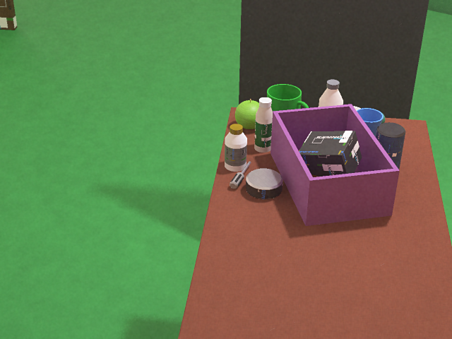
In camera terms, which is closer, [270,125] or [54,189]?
[270,125]

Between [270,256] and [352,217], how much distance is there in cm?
22.5

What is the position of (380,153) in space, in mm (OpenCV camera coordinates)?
(344, -35, 1689)

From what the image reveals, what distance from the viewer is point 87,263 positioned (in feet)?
9.21

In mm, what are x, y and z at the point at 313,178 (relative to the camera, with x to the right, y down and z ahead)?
(183, 19, 1590)

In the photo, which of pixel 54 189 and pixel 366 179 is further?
pixel 54 189

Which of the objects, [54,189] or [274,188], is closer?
[274,188]

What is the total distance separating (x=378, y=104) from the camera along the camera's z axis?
7.916 feet

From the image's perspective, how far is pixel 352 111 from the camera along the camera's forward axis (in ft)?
6.03

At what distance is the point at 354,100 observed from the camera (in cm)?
241.6

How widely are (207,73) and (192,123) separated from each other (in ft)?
1.79

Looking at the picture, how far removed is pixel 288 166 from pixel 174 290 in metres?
1.10

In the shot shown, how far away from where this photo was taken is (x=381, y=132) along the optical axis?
174.9 cm

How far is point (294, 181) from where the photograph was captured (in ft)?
5.57

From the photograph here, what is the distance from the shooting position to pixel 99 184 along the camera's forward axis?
127.15 inches

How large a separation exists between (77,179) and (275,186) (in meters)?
1.72

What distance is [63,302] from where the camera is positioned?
8.634 ft

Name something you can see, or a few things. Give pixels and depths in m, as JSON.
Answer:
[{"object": "bottle", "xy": [235, 149], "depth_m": 1.788}, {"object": "can", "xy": [264, 183], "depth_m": 1.720}]
